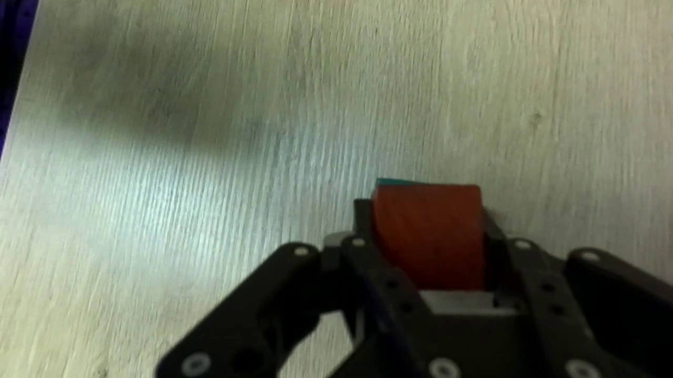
(1) Give the depth of the orange block at (431, 237) relative to the camera. I need it in millimeters. Digits only.
Solution: 145
(2) I'd like the distance from the camera to the spot at pixel (230, 139). I need it in millimeters. Digits only.
Solution: 269
(3) Please compute the straight-line distance between the spot at pixel (230, 139) and the spot at pixel (139, 42). I need it in millimeters. Digits only.
Solution: 107
(4) closest to cam between the spot at pixel (568, 201) and the spot at pixel (12, 140)?
Solution: spot at pixel (568, 201)
(5) Measure how far the spot at pixel (64, 151) and the orange block at (431, 237) are from each other. I need it in millimeters. Digits only.
Solution: 283
(6) Please report the distance between the lens and the spot at pixel (64, 151). I need it in millimeters. Digits only.
Solution: 288
(7) For the log: distance between the spot at pixel (641, 114) and the spot at pixel (568, 201)? I need it in millimeters. Digits only.
Solution: 67
